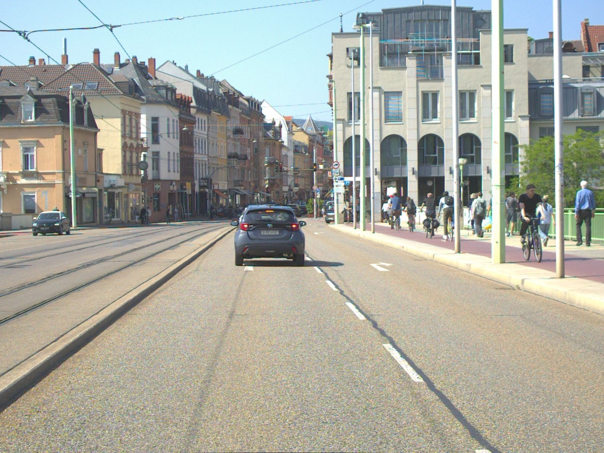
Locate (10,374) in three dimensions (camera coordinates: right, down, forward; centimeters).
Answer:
(-241, 122, 1067)

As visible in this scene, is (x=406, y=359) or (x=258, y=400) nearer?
(x=258, y=400)

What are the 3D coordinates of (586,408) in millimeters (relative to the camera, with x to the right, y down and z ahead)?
(2111, 1342, 9635)

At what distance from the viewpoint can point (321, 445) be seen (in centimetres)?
812

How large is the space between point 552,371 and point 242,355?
10.0 ft

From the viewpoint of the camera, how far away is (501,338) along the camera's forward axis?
14665 mm

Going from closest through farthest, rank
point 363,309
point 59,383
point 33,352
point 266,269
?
point 59,383, point 33,352, point 363,309, point 266,269

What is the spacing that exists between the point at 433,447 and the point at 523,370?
3986mm

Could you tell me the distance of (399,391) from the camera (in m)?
10.6

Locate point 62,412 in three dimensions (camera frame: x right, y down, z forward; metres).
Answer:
(-1.72, 1.33, 9.27)

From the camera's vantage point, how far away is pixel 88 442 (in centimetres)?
813

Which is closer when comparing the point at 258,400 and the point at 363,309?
the point at 258,400

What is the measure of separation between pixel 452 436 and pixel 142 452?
2024 mm

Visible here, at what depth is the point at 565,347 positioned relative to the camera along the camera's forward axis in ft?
45.1

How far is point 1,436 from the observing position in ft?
27.2

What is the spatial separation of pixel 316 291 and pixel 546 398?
12.1 meters

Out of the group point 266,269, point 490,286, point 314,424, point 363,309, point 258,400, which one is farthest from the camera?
point 266,269

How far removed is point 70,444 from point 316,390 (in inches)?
116

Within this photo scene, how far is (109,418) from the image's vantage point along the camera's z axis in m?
9.10

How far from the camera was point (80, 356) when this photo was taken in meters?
12.6

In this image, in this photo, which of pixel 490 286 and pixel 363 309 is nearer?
pixel 363 309

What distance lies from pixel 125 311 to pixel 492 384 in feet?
23.7

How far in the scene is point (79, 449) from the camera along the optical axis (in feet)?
26.1
